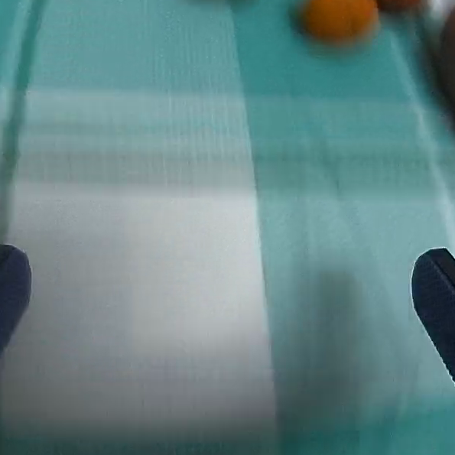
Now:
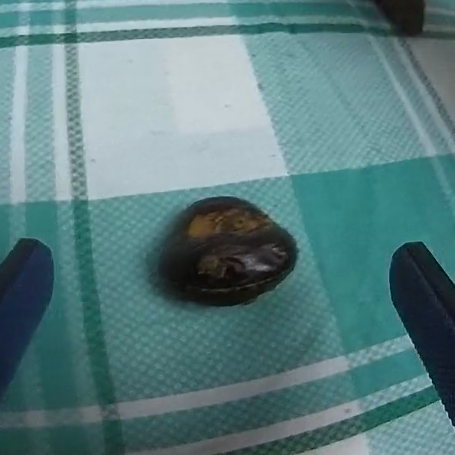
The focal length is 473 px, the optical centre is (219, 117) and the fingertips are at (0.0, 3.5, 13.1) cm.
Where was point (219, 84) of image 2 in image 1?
[207, 258]
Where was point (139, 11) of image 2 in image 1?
[114, 115]
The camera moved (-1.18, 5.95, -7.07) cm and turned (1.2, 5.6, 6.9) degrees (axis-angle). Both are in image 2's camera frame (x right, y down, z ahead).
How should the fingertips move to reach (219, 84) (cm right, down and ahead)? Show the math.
Match in image 1: (207, 258)
Lens distortion: small
Without the rotation = (207, 258) rotated by (-1.2, -5.6, -6.9) degrees = (178, 273)
Parallax in y = 273 - 84 = 189 px
Pixels from centre = 273 - 117 = 156 px
Depth = (focal length · move down - pixels from centre · move ahead) / parallax = (473 · 5.95 - 156 · (-7.07)) / 189 = (2814.35 - (-1102.92)) / 189 = 3917.27 / 189 = 20.7 cm
Right of the camera = (x - centre x) · depth / focal length = (219 - 219) · 20.7 / 473 = 0.0 cm
Down from the camera = (y - centre y) · depth / focal length = (84 - 117) · 20.7 / 473 = -1.4 cm
Offset = (right, down, depth) - fingertips = (0.0, -1.4, 20.7) - (0.0, 3.5, 13.1) = (0.0, -4.9, 7.6) cm
Would the fingertips close on that exact spot? no
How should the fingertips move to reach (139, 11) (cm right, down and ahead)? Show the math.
Match in image 1: (114, 115)
Lens distortion: small
Without the rotation = (114, 115) rotated by (-1.2, -5.6, -6.9) degrees = (65, 141)
Parallax in y = 141 - 11 = 130 px
Pixels from centre = 141 - 117 = 24 px
Depth = (focal length · move down - pixels from centre · move ahead) / parallax = (473 · 5.95 - 24 · (-7.07)) / 130 = (2814.35 - (-169.68)) / 130 = 2984.03 / 130 = 23.0 cm
Right of the camera ≈ -4.0 cm
Down from the camera ≈ -5.3 cm
Offset = (right, down, depth) - fingertips = (-4.0, -5.3, 23.0) - (0.0, 3.5, 13.1) = (-4.0, -8.8, 9.9) cm
Would the fingertips close on that exact spot? no
